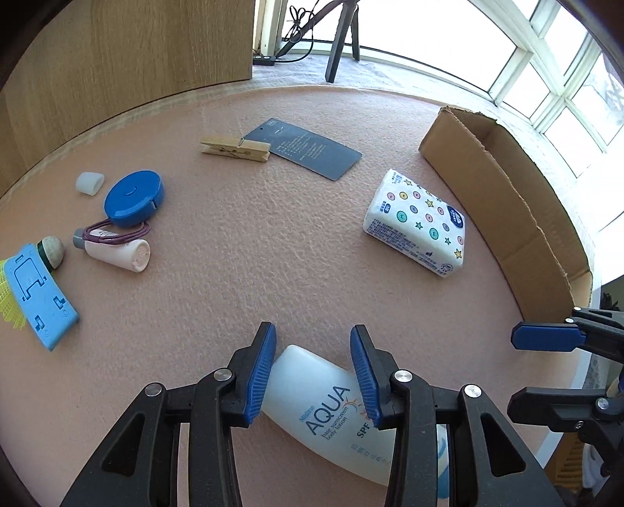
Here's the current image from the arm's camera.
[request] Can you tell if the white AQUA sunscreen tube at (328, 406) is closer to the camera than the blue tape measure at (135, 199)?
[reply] yes
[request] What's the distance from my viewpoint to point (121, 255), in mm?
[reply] 111 millimetres
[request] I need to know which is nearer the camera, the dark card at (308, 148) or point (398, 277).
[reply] point (398, 277)
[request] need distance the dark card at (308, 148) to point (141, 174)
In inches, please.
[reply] 5.6 inches
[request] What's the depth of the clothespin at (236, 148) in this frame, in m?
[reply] 0.168 metres
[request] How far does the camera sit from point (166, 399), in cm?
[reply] 6.2 centimetres
